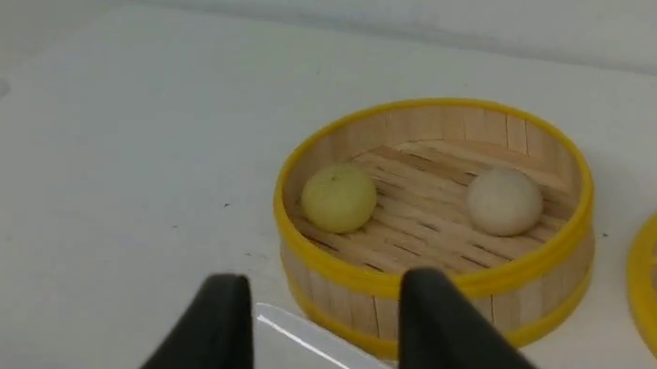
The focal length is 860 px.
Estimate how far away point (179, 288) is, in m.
0.646
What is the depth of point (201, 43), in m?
1.032
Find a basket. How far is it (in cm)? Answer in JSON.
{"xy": [424, 142], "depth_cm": 70.7}
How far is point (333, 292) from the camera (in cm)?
55.7
